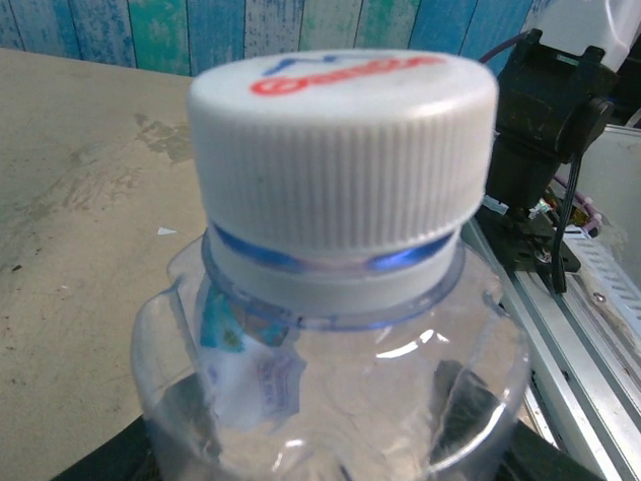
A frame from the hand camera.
1. For this image, determine the depth of the metal rail at [595, 331]. Answer in a sentence.
From where the picture was taken, the metal rail at [595, 331] is about 286 mm away.
2. So how far away from us is the spot at pixel [173, 140] in this picture? Answer in a sentence.
In this image, the depth of the spot at pixel [173, 140] is roughly 404 mm.
3. How far off is the spot at pixel [105, 31] from whoever took this picture? Answer in a sentence.
The spot at pixel [105, 31] has a depth from the camera of 573 mm.
4. Looking at this photo, what's the depth of the spot at pixel [620, 41]? Answer in a sentence.
As far as I can tell, the spot at pixel [620, 41] is 272 mm from the camera.
5. distance from camera to the spot at pixel [571, 374]? Tell me briefly.
The spot at pixel [571, 374] sits 252 mm from the camera.
6. Is the spot at pixel [164, 24] farther from the camera than the spot at pixel [11, 243]?
Yes
7. Next, the distance between the spot at pixel [97, 42] and the spot at pixel [620, 41]. Answer in a sentence.
The segment joining the spot at pixel [97, 42] and the spot at pixel [620, 41] has a length of 641 mm.
8. Checking: how far is the spot at pixel [97, 42] from my camera right now? Answer in a sentence.
Seen from the camera, the spot at pixel [97, 42] lies at a depth of 582 mm.
